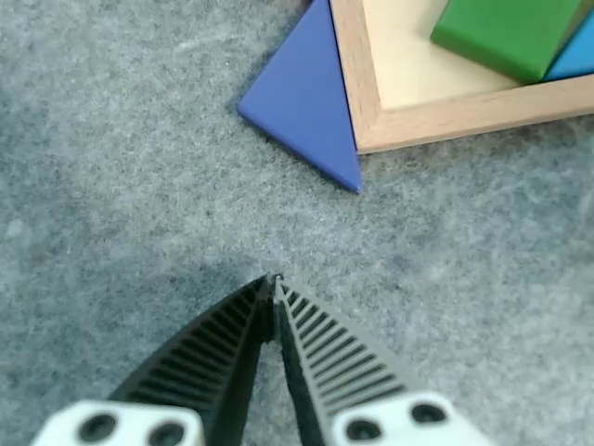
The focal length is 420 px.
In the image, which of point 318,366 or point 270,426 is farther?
point 270,426

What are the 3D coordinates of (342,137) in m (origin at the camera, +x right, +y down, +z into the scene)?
(0.013, -0.026, 0.126)

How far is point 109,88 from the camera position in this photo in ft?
0.468

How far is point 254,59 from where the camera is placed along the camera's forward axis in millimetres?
139

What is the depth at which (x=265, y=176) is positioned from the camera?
0.136 metres

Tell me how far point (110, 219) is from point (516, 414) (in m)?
0.139

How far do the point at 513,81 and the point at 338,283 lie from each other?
0.269ft

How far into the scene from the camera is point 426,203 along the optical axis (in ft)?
0.430

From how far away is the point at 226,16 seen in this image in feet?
0.463

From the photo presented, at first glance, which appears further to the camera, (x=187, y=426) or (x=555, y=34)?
(x=555, y=34)

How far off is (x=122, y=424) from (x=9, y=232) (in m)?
0.104

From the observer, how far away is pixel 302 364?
0.288ft

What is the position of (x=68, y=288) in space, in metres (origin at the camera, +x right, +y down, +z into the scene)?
(-0.075, 0.021, 0.139)

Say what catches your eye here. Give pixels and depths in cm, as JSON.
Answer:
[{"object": "dark blue triangle", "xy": [306, 98], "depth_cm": 12.8}]

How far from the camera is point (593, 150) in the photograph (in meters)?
0.128

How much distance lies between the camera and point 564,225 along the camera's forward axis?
126mm

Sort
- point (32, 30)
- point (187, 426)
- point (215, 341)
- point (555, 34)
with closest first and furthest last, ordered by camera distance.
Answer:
point (187, 426), point (215, 341), point (555, 34), point (32, 30)

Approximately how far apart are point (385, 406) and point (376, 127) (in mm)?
80
